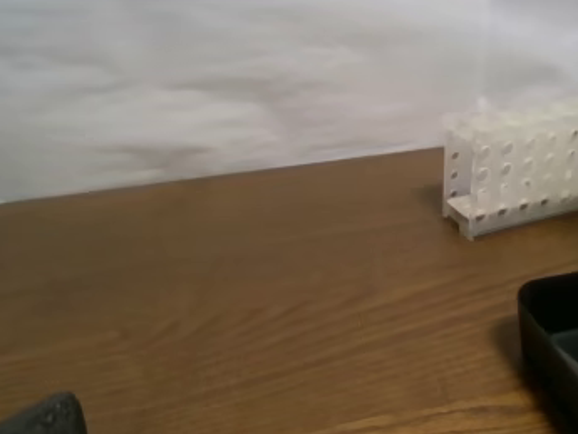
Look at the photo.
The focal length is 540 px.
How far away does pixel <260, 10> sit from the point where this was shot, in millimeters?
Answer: Around 563 mm
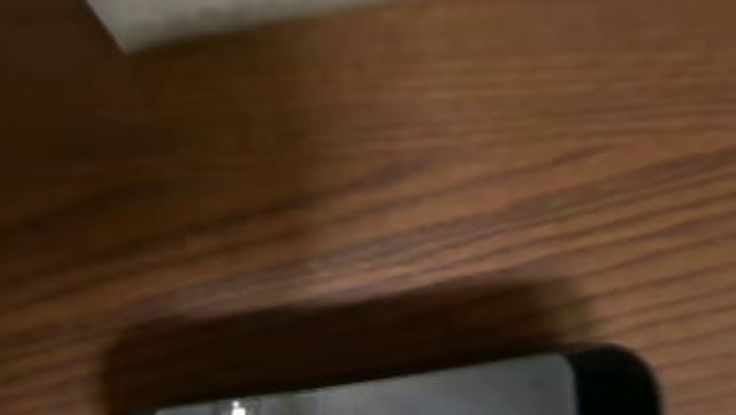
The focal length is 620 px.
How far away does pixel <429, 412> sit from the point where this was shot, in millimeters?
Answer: Around 230 mm
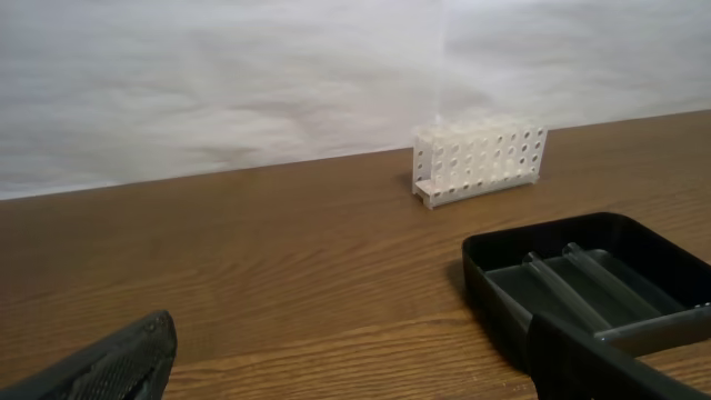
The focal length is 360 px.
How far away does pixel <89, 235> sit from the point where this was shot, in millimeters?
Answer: Around 475 mm
